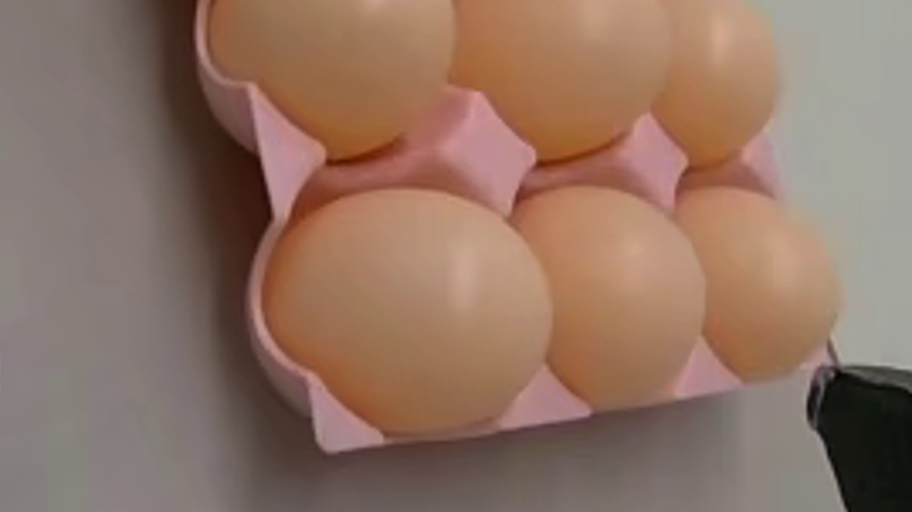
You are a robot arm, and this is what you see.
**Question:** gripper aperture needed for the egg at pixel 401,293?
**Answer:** about 1.7 in

